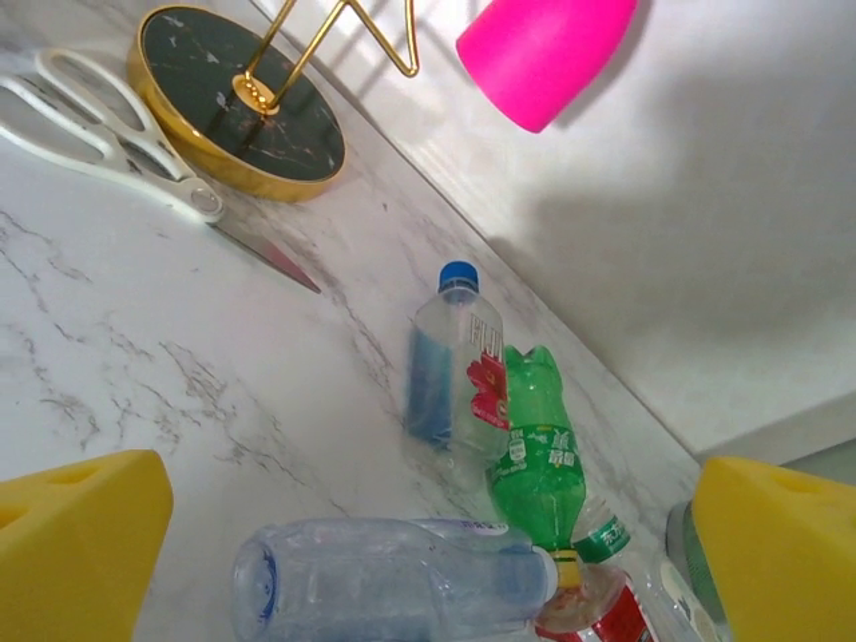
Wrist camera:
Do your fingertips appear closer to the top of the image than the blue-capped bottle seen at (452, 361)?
no

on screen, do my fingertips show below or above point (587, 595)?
above

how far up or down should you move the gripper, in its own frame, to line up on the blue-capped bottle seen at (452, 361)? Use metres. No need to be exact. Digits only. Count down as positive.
0.11

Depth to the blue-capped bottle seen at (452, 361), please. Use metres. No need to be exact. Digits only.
0.32

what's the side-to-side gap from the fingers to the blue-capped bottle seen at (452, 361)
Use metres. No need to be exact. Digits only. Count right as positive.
0.01

